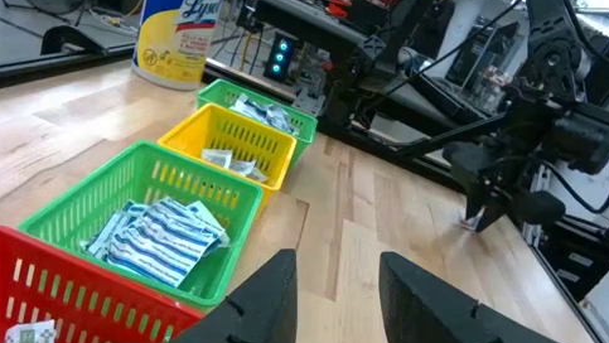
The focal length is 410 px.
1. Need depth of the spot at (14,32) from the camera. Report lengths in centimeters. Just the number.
249.4
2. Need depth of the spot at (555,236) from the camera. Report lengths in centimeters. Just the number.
75.6
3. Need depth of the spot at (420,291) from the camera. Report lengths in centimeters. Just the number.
7.9
